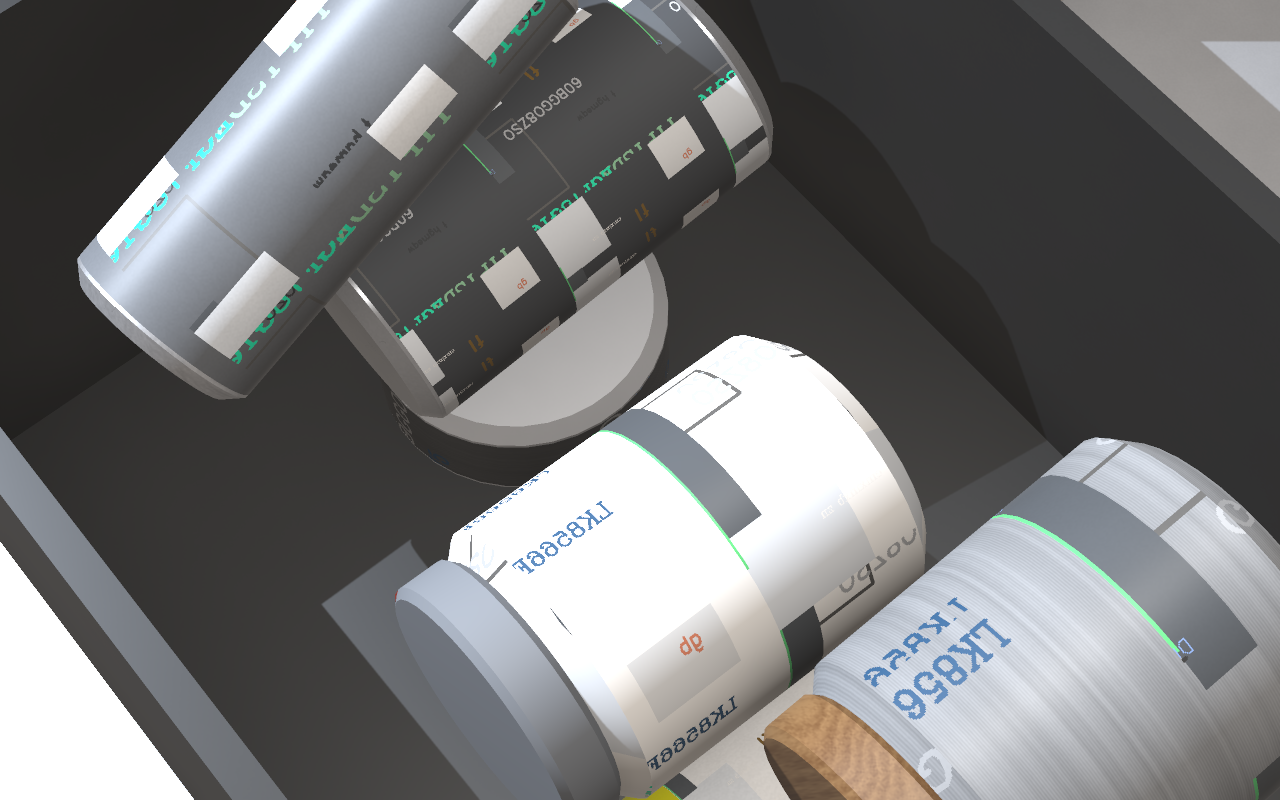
1. Of the can at (556,197) and the jar at (666,576), which is a longer way from the camera?
can
2. Identify the one closer to the camera: the spot at pixel (1250,121) or the spot at pixel (1135,622).
spot at pixel (1135,622)
3. The spot at pixel (974,772) or the spot at pixel (747,778): which one is nearer the camera?
spot at pixel (974,772)
4. In three-dimensional space, how far apart are the spot at pixel (566,380) and the spot at pixel (1250,121), in centimetres?
23.8
5. Along the viewing direction, how far away is the spot at pixel (445,726), in centimetres?
66.2
6. How much distance separates the camera from the spot at pixel (566,380), in centimetres?
67.1
7. How far from the camera would you say the spot at pixel (438,353) is, in centimetres?
61.9
8. Now find how far the can at (556,197) is from the jar at (666,576). In centimetres, please.
13.0
